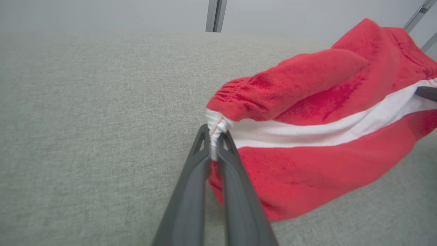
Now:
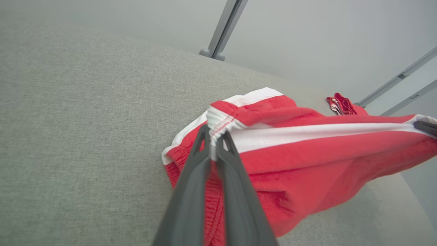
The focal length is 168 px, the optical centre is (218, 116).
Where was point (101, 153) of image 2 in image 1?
[102, 127]
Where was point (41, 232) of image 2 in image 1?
[36, 226]
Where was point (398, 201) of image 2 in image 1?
out of view
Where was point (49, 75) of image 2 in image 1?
[38, 67]
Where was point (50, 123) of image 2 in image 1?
[41, 108]
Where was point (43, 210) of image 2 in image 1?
[36, 199]
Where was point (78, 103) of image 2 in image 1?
[70, 85]
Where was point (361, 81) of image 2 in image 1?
hidden
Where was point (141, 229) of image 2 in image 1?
[164, 205]
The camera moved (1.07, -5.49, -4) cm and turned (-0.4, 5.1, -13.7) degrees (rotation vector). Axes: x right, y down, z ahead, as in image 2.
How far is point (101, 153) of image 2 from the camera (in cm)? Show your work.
In image 1: (102, 127)
Lens distortion: small
With the camera's turn undone = (102, 127) rotated by (0.4, -5.1, 13.7) degrees = (79, 95)
Parallax in y = 95 - 153 = -58 px
Pixels from centre = 95 - 116 = -21 px
Depth = (focal length * move down - pixels from centre * move ahead) / parallax = (168 * (-5.49) - (-21) * (-4)) / (-58) = (-922.32 - 84) / (-58) = -1006.32 / (-58) = 17.4 cm
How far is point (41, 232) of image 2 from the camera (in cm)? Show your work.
In image 1: (36, 226)
Lens distortion: too large to triangulate
Depth by eye ~ 12.0 cm
